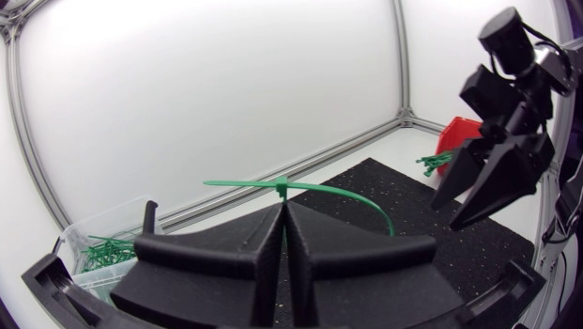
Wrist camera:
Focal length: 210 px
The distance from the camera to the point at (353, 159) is 692 mm.
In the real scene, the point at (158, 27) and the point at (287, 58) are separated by 357 mm, point to point.
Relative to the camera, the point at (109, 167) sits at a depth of 404 mm.
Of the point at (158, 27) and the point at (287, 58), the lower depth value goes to the point at (158, 27).
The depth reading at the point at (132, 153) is 429 mm.
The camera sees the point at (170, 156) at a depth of 484 mm.
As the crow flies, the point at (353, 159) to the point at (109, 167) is 738 mm.
